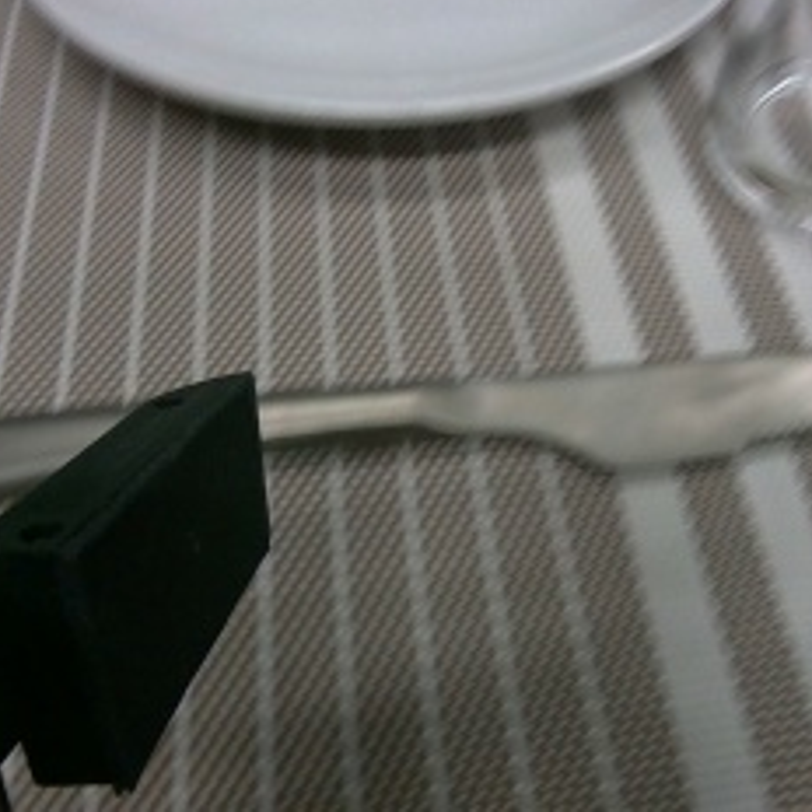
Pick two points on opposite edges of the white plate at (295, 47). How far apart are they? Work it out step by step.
Actual size ≈ 13.1 cm
Opposite edges: (82, 47), (670, 47)
Size in the image = 670 - 82 = 588 px
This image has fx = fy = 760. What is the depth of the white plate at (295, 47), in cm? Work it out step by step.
Distance = focal length * actual size / size in the image = 760 * 13.1 / 588 = 16.9 cm
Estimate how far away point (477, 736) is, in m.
0.12
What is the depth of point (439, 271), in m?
0.16
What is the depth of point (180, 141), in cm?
17.4
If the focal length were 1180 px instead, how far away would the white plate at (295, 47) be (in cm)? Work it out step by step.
Distance = focal length * actual size / size in the image = 1180 * 13.1 / 588 = 26.3 cm
